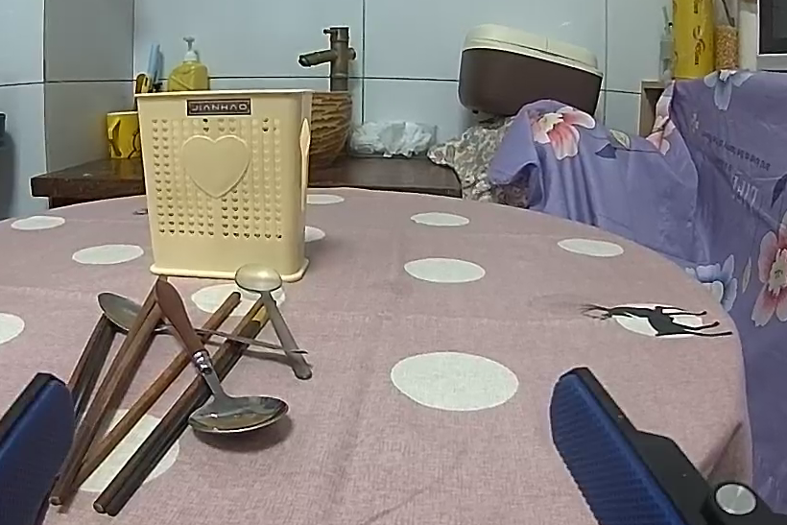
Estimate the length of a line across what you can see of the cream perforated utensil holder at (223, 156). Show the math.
Real size ≈ 13.3 cm
Opposite edges: (146, 186), (305, 186)
Apparent size = 305 − 146 = 159 px
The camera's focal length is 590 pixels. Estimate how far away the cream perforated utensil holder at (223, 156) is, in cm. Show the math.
Distance = focal length × real size ÷ apparent size = 590 × 13.3 ÷ 159 = 49.4 cm
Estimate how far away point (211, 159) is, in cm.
46.4
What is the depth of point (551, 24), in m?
1.268
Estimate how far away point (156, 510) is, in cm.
20.3
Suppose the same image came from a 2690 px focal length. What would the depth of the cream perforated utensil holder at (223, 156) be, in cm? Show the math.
Distance = focal length × real size ÷ apparent size = 2690 × 13.3 ÷ 159 = 225.0 cm
